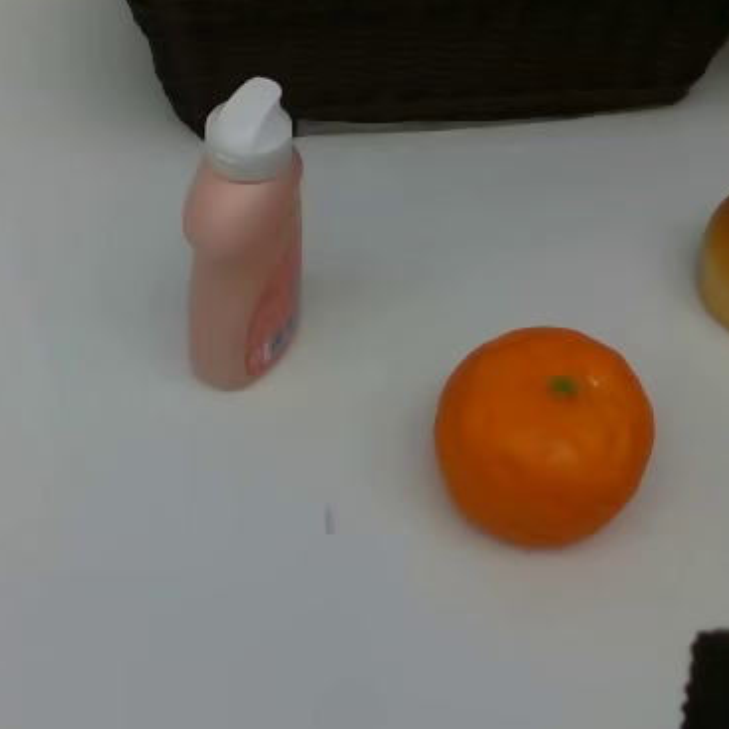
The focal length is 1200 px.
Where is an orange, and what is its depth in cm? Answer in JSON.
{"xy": [543, 424], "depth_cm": 38.4}
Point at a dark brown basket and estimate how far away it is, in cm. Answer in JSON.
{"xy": [384, 8], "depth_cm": 47.3}
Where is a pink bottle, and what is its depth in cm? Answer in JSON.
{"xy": [243, 211], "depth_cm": 38.9}
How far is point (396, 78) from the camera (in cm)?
50.8
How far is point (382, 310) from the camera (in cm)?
47.7
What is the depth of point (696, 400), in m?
0.455
